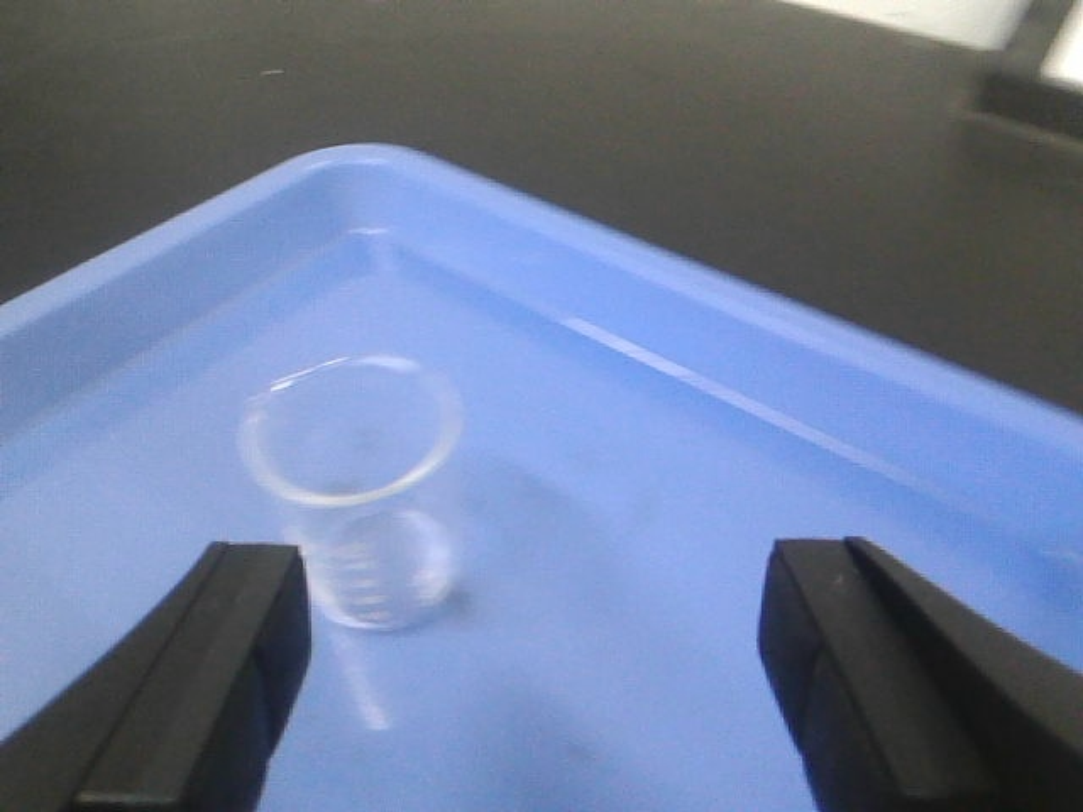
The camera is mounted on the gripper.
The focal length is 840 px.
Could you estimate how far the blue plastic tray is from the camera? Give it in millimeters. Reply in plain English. Looks like 268mm.
